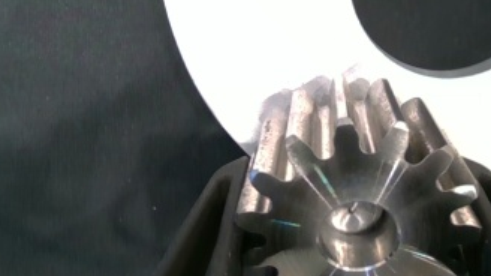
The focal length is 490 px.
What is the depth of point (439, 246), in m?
0.101
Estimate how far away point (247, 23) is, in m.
0.116
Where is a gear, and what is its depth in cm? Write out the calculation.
Location: (360, 192)
Opposite edges: (250, 173), (478, 234)
Size in the image = √((478 - 250)² + (234 - 173)²) = 236 px
Actual size ≈ 4.7 cm
Distance from the camera = focal length × actual size / size in the image = 490 × 4.7 / 236 = 9.8 cm
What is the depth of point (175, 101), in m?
0.134
